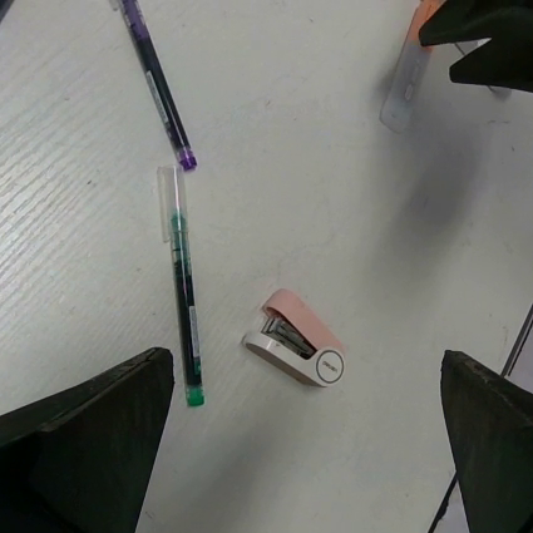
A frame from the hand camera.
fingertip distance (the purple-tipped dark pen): 23cm
